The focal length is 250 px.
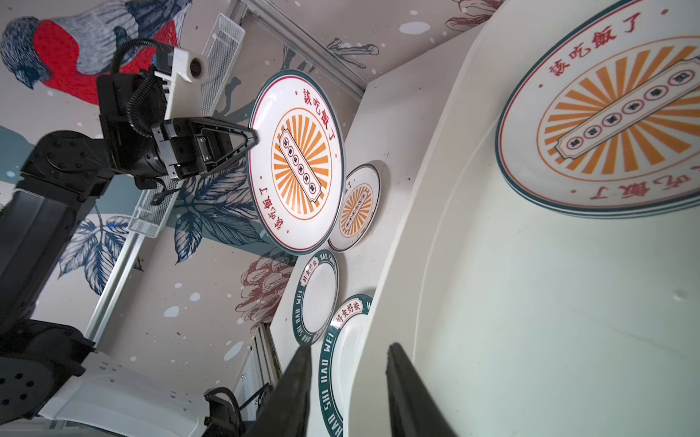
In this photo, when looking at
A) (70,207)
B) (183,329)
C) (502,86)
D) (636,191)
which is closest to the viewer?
(636,191)

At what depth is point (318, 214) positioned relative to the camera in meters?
0.244

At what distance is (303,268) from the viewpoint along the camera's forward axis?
2.093ft

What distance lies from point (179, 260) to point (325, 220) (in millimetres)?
578

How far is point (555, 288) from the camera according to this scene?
201mm

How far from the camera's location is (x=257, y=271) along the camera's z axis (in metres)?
0.719

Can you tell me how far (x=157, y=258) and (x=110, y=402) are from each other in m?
0.344

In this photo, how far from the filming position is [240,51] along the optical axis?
0.609m

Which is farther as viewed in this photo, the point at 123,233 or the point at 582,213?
the point at 123,233

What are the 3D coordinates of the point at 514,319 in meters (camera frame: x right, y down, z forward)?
(0.147, 0.087, 0.217)

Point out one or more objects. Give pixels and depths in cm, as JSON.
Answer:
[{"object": "orange sunburst", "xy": [299, 162], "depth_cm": 26.3}]

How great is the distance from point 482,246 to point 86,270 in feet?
2.588

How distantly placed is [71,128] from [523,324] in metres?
0.813

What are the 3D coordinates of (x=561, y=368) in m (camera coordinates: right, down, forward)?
(0.158, 0.107, 0.182)

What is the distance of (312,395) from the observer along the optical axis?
427 mm

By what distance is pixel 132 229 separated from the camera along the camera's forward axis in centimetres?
52.8

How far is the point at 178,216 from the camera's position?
61.0 centimetres

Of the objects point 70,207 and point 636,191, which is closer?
point 636,191
